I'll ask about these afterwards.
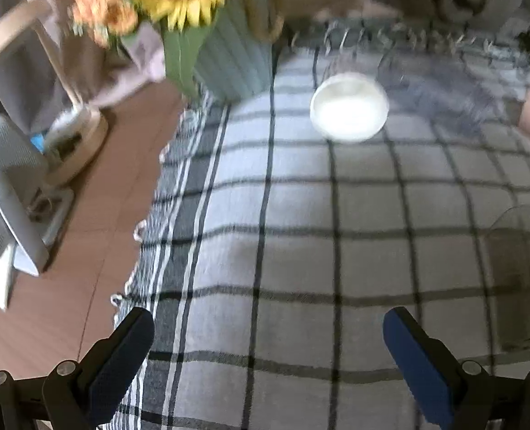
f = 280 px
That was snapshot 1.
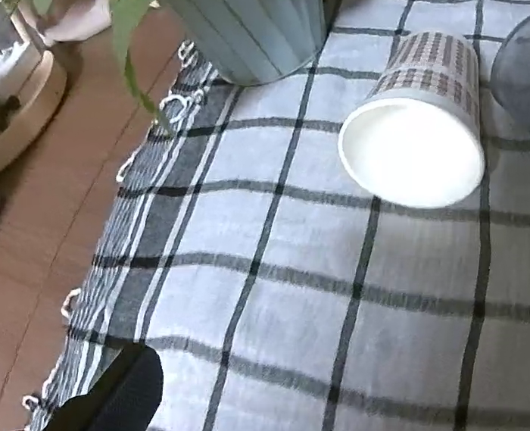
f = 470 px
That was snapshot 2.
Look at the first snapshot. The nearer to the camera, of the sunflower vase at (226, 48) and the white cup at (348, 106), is the white cup.
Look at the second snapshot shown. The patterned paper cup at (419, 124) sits 19.9 cm from the camera.
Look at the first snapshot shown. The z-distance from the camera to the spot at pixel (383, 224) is 20.7 cm.
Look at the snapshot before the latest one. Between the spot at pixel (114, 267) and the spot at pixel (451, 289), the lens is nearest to the spot at pixel (451, 289).
